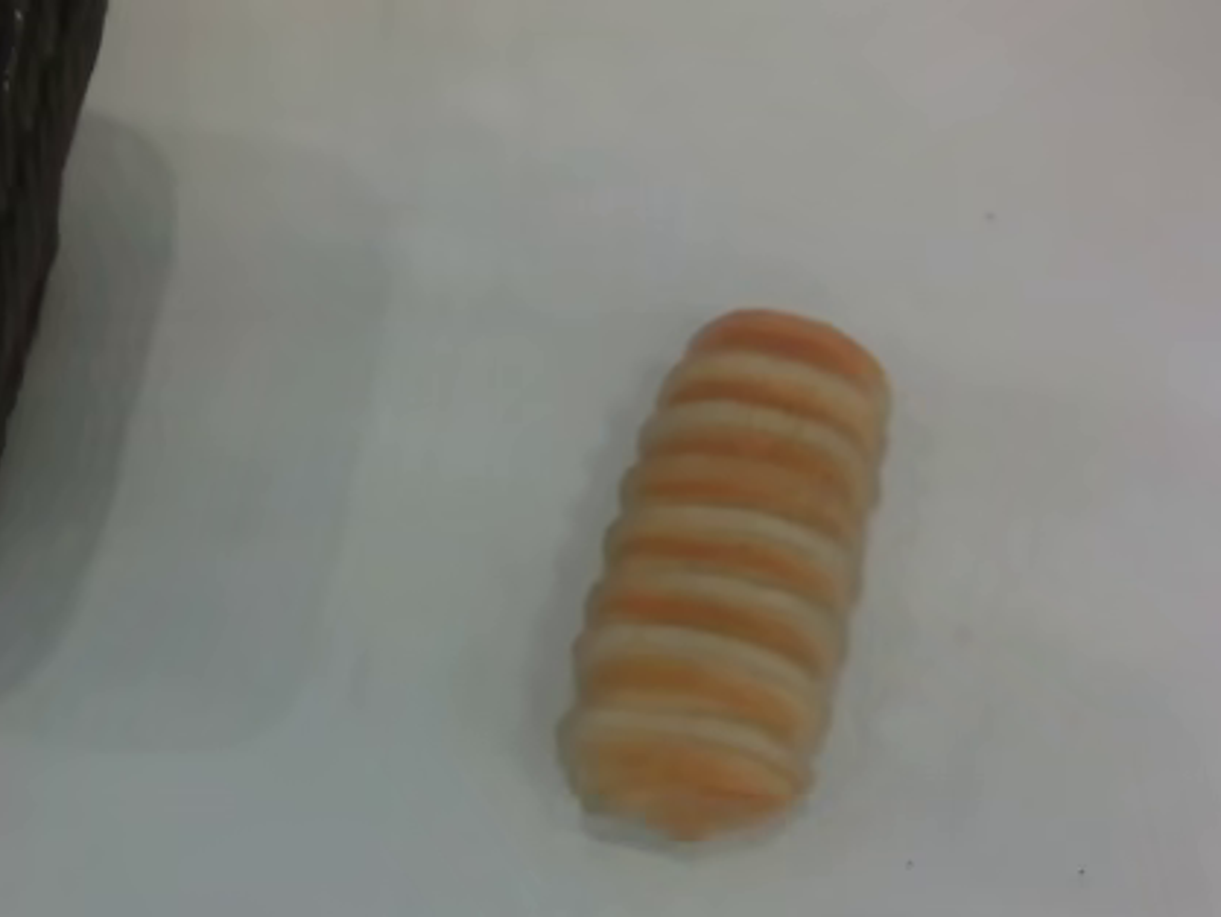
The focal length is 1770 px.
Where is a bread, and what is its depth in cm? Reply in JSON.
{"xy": [728, 570], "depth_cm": 43.7}
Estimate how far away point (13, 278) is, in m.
0.416
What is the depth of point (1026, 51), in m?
0.549
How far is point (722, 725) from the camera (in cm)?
42.0
